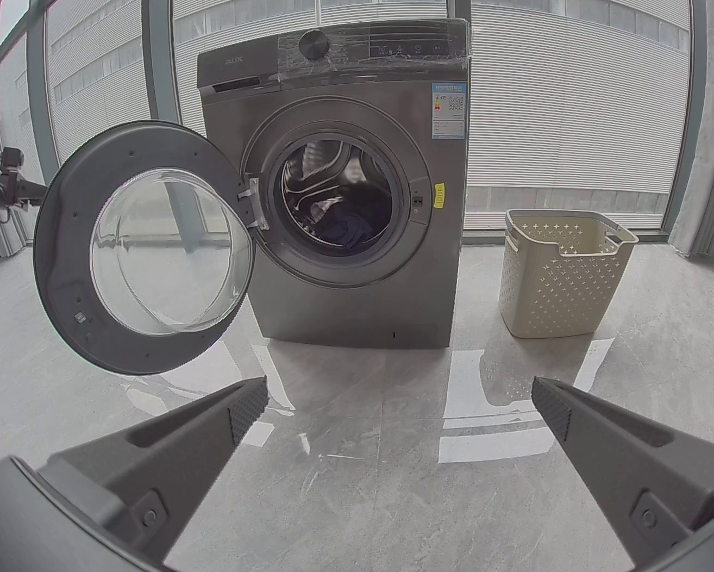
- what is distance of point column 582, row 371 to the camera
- 657 millimeters
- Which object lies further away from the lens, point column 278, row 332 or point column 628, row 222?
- Point column 628, row 222
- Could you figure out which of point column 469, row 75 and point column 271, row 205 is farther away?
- Point column 271, row 205
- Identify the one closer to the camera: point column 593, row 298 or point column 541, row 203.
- Point column 593, row 298
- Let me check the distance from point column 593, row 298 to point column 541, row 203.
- 760 millimeters
